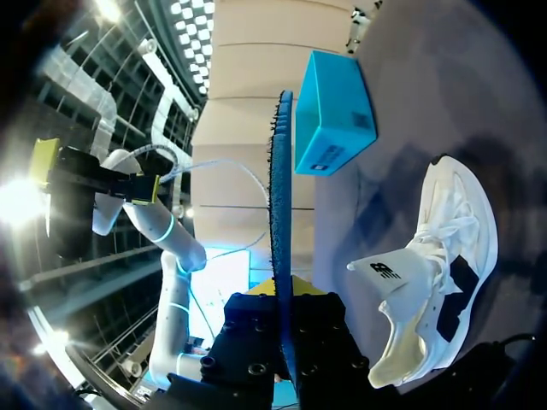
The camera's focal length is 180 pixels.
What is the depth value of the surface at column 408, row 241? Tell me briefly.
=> 10.3 inches, roughly.
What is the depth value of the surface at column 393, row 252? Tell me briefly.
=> 5.3 inches, roughly.
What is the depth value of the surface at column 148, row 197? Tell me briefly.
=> 4.5 inches, roughly.
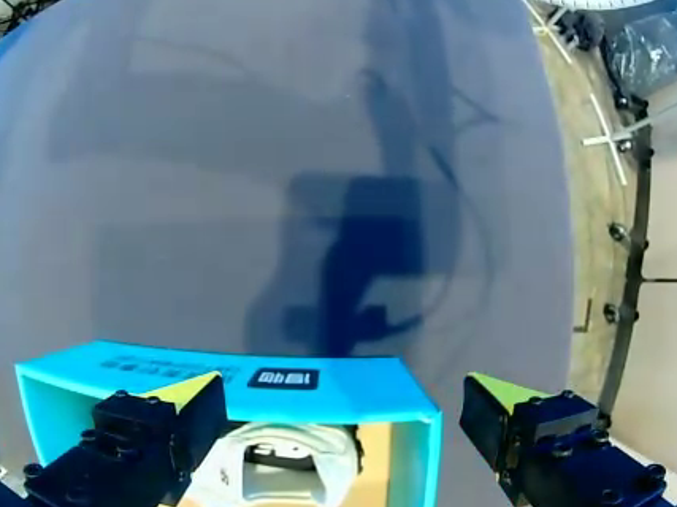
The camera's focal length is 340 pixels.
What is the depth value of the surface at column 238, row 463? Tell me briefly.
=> 8.7 inches, roughly.
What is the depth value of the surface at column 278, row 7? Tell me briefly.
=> 14.0 inches, roughly.
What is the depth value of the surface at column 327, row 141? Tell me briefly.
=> 13.7 inches, roughly.
